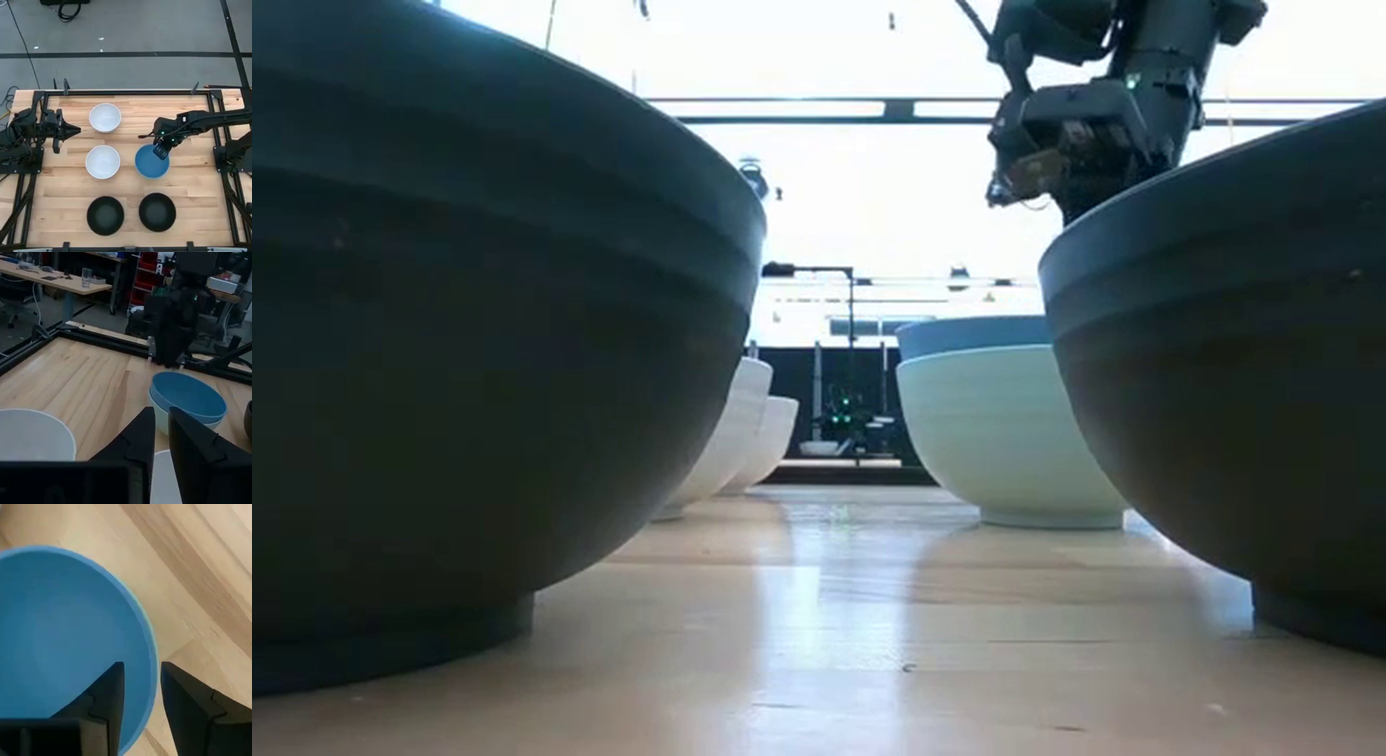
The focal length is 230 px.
range to point x=137, y=420 (cm):
9
point x=231, y=390 depth (from camera) (cm):
69
point x=46, y=270 distance to camera (cm):
260
camera range to point x=34, y=294 (cm):
299
point x=250, y=430 depth from viewpoint (cm):
43
point x=60, y=349/point x=47, y=379 farther from lens:
point x=60, y=349
